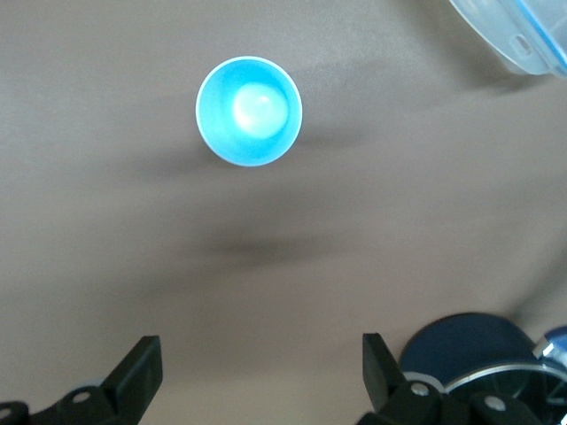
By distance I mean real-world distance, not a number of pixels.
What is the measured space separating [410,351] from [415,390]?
0.999ft

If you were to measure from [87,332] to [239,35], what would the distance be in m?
0.365

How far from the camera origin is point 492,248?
351mm

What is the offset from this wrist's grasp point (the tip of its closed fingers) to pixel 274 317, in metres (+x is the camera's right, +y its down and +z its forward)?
(-0.002, 0.056, 0.220)

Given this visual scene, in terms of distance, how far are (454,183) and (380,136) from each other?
8.7cm

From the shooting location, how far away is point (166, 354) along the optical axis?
1.323 feet

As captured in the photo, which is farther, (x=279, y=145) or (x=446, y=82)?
(x=446, y=82)

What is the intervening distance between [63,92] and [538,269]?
0.504m

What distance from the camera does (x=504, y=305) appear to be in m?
0.372

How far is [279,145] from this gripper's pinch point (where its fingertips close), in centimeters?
15.9

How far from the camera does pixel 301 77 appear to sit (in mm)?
306

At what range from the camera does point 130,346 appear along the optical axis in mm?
401

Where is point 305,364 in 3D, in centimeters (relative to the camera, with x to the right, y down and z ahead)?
(2.3, 17.7, 40.2)

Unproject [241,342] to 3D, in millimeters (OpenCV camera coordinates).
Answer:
(-51, 148, 395)

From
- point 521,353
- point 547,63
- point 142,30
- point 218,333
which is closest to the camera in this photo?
point 547,63

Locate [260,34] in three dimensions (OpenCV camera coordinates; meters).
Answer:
(-0.022, -0.156, 0.296)

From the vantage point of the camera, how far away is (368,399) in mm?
417

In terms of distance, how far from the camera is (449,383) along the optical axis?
0.308m

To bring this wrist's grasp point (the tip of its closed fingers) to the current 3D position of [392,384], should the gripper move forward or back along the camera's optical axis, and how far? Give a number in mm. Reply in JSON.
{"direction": "back", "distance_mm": 51}

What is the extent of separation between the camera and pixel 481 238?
348mm

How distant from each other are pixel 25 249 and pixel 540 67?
50.3 cm

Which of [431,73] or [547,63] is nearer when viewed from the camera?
[547,63]

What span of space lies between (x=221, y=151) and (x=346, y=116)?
12.6 centimetres

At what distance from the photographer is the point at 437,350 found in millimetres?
349

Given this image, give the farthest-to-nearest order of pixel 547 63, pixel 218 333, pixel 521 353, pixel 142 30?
pixel 218 333, pixel 521 353, pixel 142 30, pixel 547 63

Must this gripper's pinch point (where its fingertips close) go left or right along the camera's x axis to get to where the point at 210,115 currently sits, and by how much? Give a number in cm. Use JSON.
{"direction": "left", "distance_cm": 4.8}

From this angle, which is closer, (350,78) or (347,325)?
(350,78)
